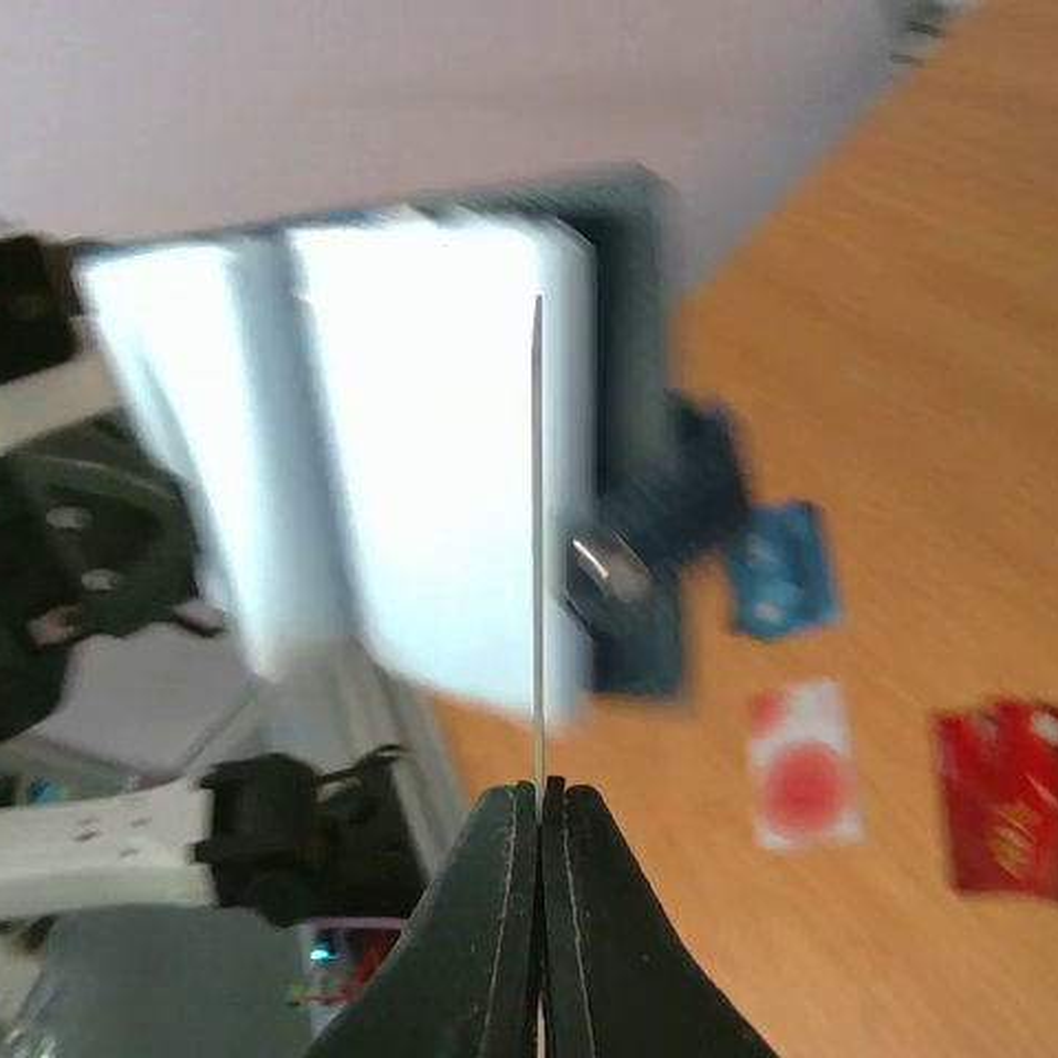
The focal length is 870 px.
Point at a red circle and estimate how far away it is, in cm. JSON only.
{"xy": [807, 776], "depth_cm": 45.4}
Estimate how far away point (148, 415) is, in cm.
21.7
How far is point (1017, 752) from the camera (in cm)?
39.5
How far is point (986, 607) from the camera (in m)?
0.44
